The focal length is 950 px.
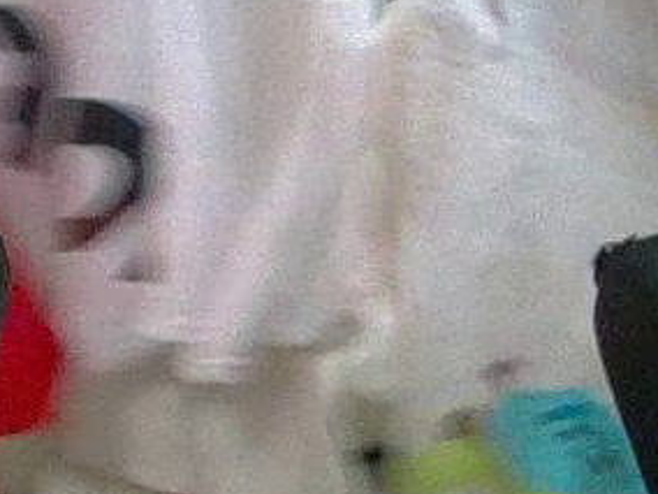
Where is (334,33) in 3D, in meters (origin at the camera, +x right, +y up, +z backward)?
(0.002, 0.100, -0.441)

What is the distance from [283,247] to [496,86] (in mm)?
125

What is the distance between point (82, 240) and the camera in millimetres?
506

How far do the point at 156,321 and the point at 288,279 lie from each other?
3.31 inches

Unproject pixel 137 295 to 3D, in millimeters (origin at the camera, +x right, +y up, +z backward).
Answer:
(-105, -27, -510)

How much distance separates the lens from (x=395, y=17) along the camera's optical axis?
1.467 feet

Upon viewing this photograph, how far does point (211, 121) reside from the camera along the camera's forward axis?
1.427ft

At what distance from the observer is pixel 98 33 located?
0.44 metres

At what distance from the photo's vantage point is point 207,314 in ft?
1.61

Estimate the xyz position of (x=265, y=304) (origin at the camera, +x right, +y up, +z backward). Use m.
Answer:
(-0.033, -0.029, -0.478)

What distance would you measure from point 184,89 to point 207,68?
0.02m

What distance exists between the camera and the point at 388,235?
50.5cm

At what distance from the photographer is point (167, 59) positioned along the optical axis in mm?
428

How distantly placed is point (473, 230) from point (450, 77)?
74 mm

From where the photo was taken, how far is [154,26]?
1.387 ft

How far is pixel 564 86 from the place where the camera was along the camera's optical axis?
1.300ft
